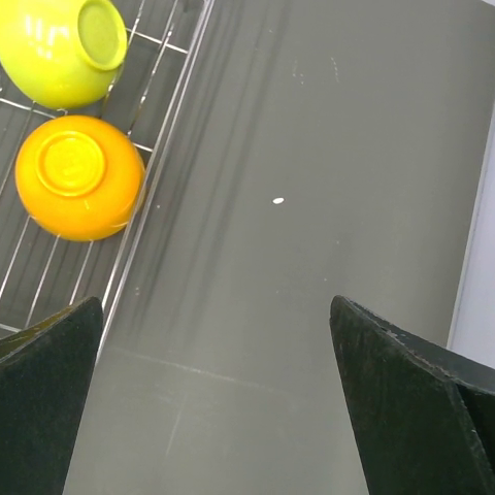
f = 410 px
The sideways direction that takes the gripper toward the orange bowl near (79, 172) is left.
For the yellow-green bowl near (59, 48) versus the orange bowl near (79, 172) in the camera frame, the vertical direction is up.
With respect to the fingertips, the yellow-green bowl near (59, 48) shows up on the left side of the frame.
